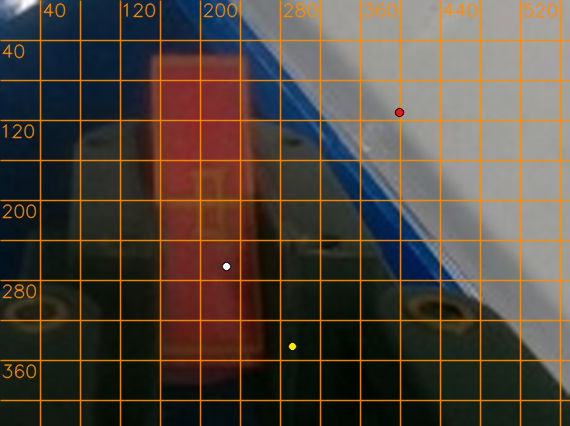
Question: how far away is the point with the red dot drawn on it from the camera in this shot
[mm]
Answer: 175

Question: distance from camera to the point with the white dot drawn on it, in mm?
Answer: 87

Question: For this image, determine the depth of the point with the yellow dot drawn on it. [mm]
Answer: 80

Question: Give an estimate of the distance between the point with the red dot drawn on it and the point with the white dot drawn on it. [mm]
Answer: 96

